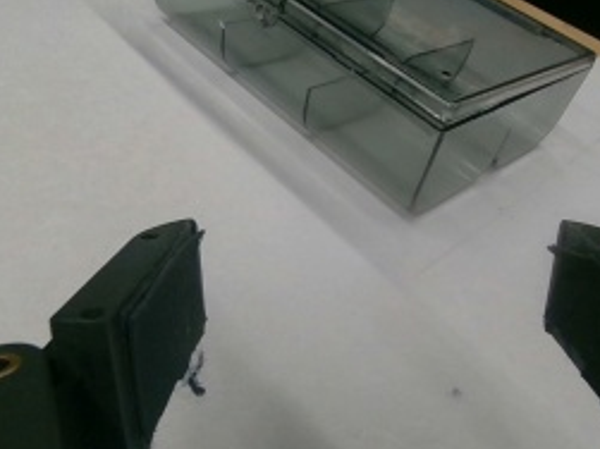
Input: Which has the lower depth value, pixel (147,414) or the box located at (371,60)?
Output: pixel (147,414)
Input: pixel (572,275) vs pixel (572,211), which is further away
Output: pixel (572,211)
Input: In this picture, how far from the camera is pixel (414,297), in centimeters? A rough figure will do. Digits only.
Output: 17
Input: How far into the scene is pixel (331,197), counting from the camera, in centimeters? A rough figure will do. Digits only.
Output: 20
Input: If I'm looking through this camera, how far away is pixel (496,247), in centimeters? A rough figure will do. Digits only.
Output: 20
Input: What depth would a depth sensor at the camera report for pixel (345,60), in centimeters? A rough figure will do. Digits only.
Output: 19
